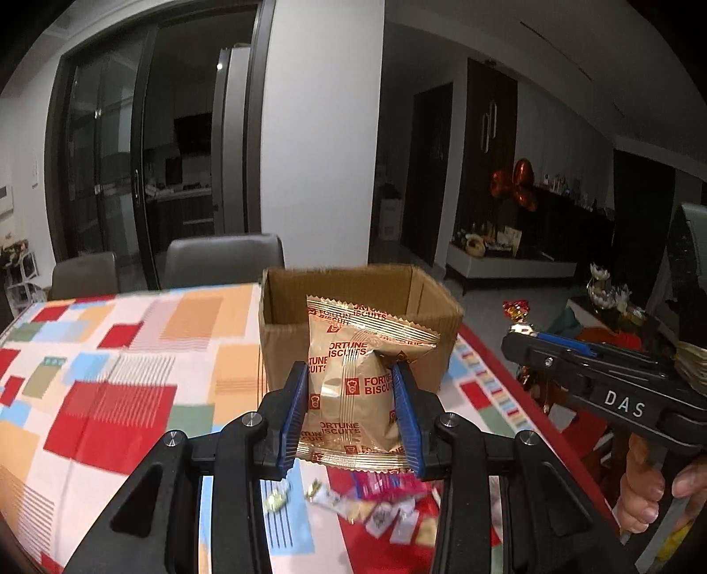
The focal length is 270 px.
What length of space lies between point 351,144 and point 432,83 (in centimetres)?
221.6

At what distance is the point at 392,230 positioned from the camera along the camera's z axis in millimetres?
3624

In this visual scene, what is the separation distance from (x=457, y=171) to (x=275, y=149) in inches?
72.22

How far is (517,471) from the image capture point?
2.17 inches

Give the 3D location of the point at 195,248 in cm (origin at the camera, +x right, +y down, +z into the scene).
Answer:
(-44.6, -14.9, 68.7)

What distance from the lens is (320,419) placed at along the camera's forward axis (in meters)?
0.106

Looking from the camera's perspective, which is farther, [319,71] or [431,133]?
[431,133]

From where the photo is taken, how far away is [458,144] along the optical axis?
214.6cm

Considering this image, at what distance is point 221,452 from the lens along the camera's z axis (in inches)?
2.41

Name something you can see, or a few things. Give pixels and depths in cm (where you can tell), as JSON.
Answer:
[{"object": "bench", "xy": [111, 375]}, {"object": "open cardboard box", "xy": [283, 353], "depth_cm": 26.9}]

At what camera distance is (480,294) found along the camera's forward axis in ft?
7.878

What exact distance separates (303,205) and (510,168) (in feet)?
7.387

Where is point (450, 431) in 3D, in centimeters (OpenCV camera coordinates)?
(3.0, 4.0, 7.1)

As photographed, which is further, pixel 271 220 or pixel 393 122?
pixel 393 122

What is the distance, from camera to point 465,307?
85.11 inches

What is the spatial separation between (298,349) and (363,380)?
0.580 feet

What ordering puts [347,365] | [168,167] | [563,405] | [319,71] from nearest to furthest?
[347,365] < [563,405] < [319,71] < [168,167]

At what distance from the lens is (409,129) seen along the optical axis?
3.072 m
